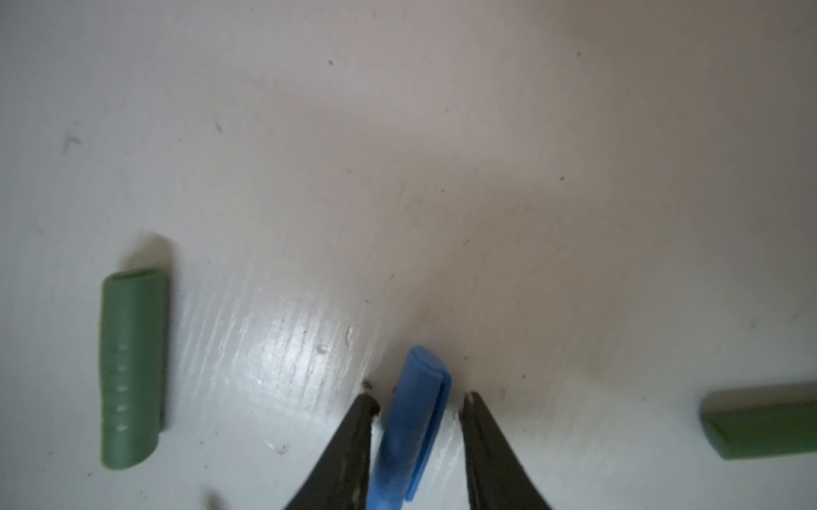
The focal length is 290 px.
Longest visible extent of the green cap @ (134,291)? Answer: 5.8cm
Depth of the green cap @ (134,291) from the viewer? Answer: 7.8cm
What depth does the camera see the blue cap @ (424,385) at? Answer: 8.7cm
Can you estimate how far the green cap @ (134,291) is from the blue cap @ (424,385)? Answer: 8.5cm
